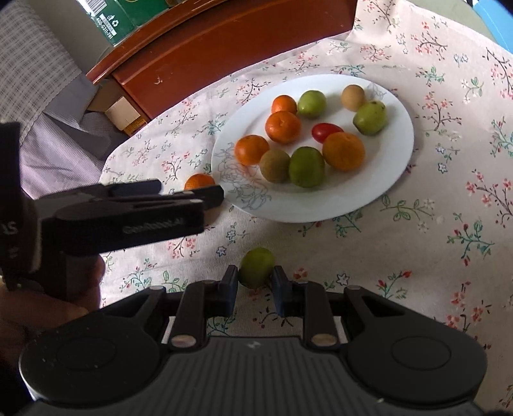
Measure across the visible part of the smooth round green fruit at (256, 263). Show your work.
True size: about 2.6 cm
Endpoints: (248, 287), (263, 248)
Apparent size = sqrt((263 - 248)^2 + (287 - 248)^2) = 42 px
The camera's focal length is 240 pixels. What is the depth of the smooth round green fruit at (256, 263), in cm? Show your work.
Distance from the camera = focal length * true size / apparent size = 240 * 2.6 / 42 = 14.9 cm
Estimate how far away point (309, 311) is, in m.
0.074
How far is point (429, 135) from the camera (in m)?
0.173
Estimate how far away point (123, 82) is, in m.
0.321
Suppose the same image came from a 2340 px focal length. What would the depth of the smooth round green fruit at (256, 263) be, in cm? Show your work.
Distance from the camera = focal length * true size / apparent size = 2340 * 2.6 / 42 = 144.9 cm
